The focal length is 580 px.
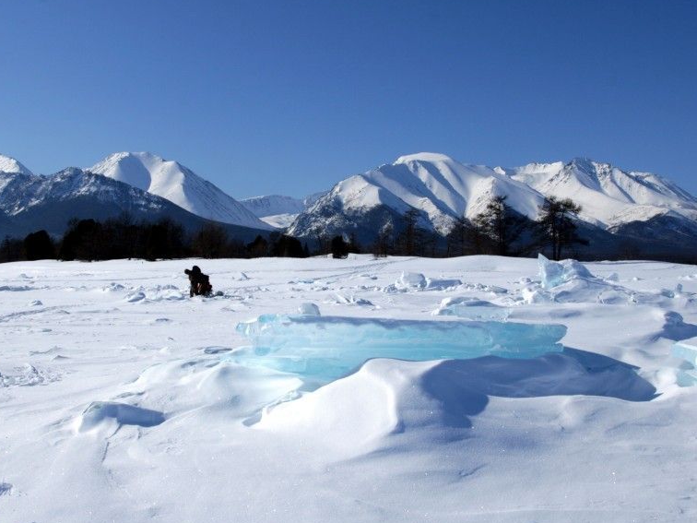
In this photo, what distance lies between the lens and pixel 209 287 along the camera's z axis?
48.3 ft

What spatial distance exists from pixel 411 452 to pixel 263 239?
191 ft

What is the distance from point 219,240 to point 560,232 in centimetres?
3062

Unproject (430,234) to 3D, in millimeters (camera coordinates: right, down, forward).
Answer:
(11087, -3677, 79286)

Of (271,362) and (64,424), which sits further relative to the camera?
(271,362)

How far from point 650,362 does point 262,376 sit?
3751mm

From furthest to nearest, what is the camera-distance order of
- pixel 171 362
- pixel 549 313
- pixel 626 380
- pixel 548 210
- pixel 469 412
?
1. pixel 548 210
2. pixel 549 313
3. pixel 171 362
4. pixel 626 380
5. pixel 469 412

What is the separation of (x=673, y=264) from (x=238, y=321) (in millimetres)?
26543

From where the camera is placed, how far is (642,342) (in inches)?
264

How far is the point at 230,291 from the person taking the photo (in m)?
16.8

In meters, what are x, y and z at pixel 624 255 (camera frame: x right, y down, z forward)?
(28.66, -0.70, 61.17)

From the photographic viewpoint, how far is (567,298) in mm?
11577

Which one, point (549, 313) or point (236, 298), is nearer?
point (549, 313)

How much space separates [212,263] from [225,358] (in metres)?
28.8

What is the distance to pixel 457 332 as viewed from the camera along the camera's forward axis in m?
5.67

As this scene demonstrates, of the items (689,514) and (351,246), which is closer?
(689,514)

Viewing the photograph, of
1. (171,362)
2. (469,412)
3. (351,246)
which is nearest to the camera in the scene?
(469,412)

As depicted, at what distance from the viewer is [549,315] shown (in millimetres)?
8782

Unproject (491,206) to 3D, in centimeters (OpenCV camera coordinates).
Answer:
(1149, -446, 4681)

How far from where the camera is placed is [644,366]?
18.4ft

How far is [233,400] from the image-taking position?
14.9 feet

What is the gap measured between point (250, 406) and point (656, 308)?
606 cm

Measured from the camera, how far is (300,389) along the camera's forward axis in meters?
4.63
